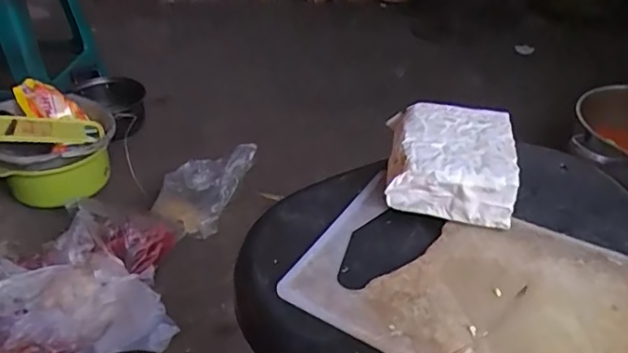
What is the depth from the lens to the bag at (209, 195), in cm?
103.8
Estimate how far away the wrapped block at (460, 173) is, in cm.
38.5
